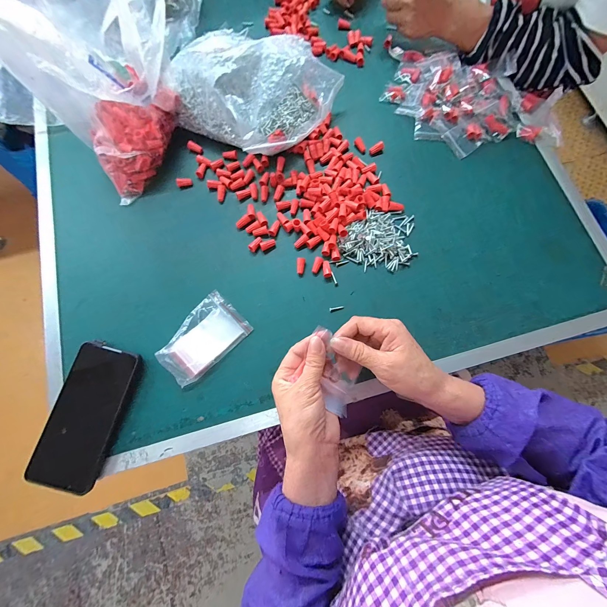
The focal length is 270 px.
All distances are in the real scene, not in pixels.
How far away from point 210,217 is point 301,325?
0.217m

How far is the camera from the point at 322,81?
40.7 centimetres

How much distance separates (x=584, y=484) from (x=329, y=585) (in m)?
0.255

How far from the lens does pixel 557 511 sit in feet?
0.641

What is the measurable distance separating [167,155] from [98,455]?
442 mm

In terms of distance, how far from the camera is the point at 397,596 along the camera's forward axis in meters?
0.186

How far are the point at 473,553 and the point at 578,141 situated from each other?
6.883 feet

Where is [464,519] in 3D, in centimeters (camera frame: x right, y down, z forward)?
(13.1, 17.5, 22.0)

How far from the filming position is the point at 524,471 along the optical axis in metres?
0.290

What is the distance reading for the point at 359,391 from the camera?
34.7 centimetres

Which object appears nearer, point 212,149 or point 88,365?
point 88,365

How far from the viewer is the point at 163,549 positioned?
3.421ft

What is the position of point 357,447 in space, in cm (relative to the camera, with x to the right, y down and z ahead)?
(7.3, 19.2, 36.1)

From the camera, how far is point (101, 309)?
14.74 inches

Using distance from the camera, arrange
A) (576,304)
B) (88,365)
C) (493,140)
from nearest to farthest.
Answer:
(88,365) → (576,304) → (493,140)

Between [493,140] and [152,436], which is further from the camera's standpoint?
[493,140]

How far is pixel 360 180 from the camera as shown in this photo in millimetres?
413

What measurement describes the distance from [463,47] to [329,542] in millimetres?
733

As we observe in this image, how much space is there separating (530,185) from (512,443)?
386mm

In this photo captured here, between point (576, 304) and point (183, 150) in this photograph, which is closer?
point (576, 304)

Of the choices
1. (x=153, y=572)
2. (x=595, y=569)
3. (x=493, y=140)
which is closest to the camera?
(x=595, y=569)

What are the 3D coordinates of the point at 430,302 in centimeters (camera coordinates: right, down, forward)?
(17.8, -0.2, 37.7)

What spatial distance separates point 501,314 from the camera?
372mm
